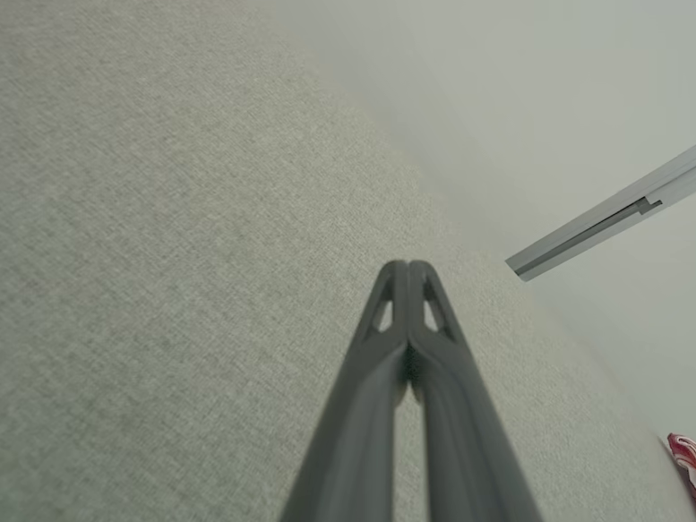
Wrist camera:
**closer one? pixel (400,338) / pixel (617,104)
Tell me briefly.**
Pixel (400,338), by the look of it.

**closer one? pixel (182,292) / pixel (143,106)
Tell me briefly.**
Pixel (182,292), by the look of it.

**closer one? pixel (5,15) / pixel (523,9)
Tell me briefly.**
Pixel (5,15), by the look of it.

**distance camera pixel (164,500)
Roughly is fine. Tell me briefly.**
15 cm.

